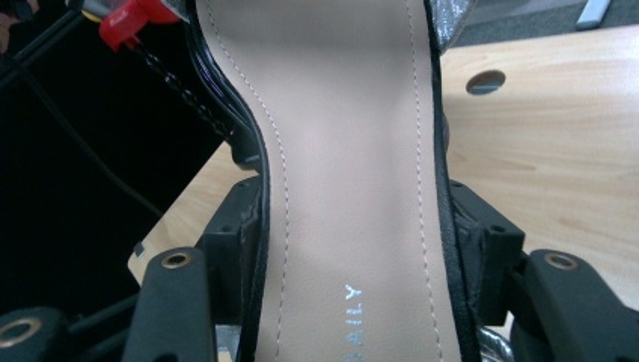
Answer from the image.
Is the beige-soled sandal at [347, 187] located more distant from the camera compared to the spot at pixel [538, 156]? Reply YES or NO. NO
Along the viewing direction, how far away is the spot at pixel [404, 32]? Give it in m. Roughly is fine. approximately 0.09 m
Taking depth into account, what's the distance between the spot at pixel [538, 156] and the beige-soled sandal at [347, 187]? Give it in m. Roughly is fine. approximately 0.34 m
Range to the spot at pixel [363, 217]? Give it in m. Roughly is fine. approximately 0.08 m
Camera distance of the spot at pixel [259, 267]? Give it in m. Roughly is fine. approximately 0.08 m
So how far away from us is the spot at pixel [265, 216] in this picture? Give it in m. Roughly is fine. approximately 0.08 m
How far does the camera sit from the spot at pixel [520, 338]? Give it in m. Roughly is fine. approximately 0.06 m
